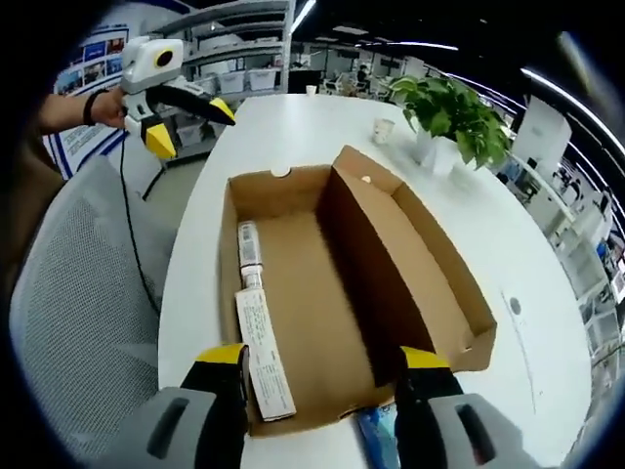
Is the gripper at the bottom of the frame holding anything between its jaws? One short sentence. No, its jaws are apart with nothing gripped between them.
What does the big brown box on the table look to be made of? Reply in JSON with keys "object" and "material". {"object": "big brown box", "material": "cardboard"}
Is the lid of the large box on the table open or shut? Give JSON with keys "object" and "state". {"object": "box lid", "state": "open"}
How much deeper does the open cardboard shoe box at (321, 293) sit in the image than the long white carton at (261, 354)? approx. 0.107 m
